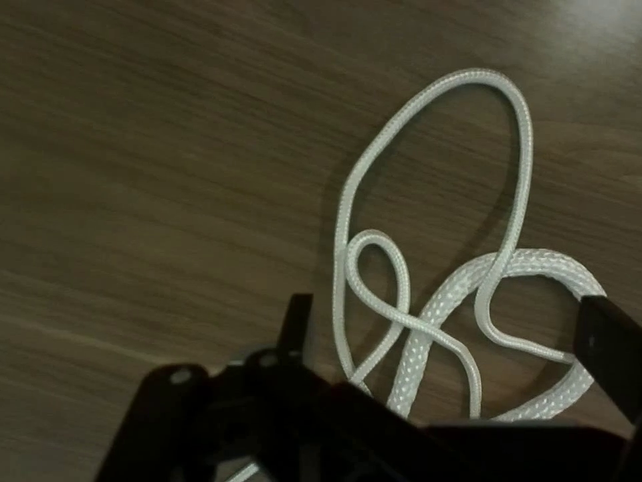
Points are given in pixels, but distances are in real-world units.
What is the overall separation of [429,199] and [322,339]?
0.092 m

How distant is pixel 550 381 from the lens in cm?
27.3

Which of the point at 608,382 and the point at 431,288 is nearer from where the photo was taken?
the point at 608,382

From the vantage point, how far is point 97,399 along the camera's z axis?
0.874 ft

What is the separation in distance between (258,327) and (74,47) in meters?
0.150

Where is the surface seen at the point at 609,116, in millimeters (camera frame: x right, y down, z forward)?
(138, -60, 225)

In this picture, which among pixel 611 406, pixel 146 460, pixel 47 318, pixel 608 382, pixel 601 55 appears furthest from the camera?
pixel 611 406

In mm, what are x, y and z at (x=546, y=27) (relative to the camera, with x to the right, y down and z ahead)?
(100, -95, 212)

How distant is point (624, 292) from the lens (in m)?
0.256

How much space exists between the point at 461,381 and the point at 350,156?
0.141 meters

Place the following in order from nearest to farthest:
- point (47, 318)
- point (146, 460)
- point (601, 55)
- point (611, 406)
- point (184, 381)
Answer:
point (146, 460), point (184, 381), point (601, 55), point (47, 318), point (611, 406)

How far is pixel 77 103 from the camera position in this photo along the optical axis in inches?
8.59

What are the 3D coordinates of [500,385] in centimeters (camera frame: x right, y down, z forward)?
(10.2, 8.2, 27.2)

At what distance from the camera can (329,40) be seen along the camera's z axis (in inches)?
8.34

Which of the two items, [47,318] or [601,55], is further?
[47,318]

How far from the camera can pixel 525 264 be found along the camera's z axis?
237 mm

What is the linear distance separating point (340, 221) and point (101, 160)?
11.0 cm

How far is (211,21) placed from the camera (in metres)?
0.209

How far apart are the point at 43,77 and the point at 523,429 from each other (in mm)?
223

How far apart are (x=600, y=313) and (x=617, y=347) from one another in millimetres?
13

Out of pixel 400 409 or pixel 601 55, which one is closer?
pixel 601 55

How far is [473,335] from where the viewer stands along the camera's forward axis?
0.260 metres

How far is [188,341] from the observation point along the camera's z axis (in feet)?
0.842
